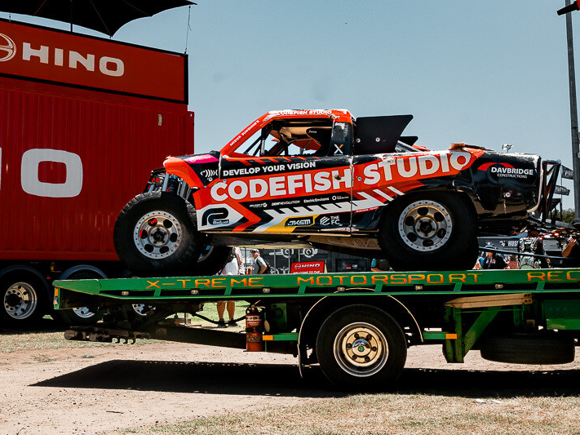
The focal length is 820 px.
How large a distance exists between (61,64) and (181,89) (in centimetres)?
233

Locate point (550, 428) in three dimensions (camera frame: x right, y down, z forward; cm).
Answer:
(152, 124, 521)

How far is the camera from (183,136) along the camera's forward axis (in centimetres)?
1474

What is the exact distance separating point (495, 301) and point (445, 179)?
1.35 m

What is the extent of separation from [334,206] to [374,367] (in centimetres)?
171

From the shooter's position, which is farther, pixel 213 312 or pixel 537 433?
pixel 213 312

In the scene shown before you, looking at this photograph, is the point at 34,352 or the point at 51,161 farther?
the point at 51,161

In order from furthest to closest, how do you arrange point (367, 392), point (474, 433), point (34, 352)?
point (34, 352), point (367, 392), point (474, 433)

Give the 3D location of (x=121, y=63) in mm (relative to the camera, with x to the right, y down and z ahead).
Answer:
(-2978, -2720, 14083)

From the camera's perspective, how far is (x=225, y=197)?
26.3 feet

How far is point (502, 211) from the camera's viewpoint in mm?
7859

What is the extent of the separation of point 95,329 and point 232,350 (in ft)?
13.6

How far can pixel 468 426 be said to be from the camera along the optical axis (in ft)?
17.3

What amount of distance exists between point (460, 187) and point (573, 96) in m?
16.6

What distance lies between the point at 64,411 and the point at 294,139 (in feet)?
12.3

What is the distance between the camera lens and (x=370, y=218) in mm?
7968

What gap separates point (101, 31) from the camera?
1872 centimetres

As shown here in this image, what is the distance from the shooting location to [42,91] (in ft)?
42.7

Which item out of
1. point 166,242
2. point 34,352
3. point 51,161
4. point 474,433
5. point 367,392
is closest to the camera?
point 474,433

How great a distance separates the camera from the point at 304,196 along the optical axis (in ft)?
26.2

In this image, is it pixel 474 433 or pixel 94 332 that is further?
pixel 94 332

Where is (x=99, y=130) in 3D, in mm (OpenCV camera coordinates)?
(-3215, -1473, 13526)

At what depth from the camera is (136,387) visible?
718 centimetres
